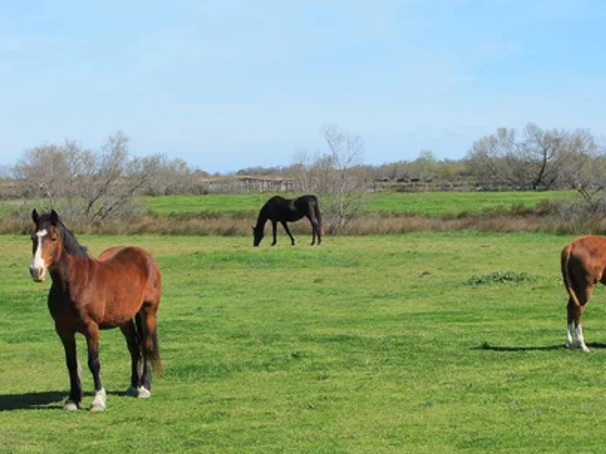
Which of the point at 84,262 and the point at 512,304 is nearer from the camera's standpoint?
the point at 84,262

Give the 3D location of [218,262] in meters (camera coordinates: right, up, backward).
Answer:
(-2.34, -0.99, -28.40)

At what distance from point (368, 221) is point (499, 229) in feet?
19.1

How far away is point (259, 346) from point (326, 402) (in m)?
4.22

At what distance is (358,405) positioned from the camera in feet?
34.3

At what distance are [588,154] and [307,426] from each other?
59.7 m

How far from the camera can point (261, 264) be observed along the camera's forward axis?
2819cm

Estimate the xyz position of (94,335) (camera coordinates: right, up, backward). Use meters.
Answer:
(-2.16, -1.13, -10.67)

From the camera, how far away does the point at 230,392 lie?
11.5 m

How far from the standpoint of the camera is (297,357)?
13633 millimetres

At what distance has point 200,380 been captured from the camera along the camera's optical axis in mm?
12424

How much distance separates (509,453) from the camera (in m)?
8.33

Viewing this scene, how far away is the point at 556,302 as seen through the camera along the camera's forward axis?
739 inches

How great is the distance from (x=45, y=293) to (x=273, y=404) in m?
12.2

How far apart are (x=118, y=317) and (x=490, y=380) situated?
418 cm

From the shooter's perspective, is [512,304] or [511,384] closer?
[511,384]

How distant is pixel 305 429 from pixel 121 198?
43.9 m

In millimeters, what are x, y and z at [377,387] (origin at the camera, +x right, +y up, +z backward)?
(825, -1781, -11394)

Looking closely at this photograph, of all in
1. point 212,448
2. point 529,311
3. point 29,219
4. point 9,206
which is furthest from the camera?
point 9,206

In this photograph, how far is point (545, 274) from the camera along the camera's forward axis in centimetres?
2445

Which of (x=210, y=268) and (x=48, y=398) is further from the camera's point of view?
(x=210, y=268)

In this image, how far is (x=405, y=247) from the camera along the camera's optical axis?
109 ft

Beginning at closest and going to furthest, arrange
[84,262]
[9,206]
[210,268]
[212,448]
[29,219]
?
[212,448]
[84,262]
[210,268]
[29,219]
[9,206]
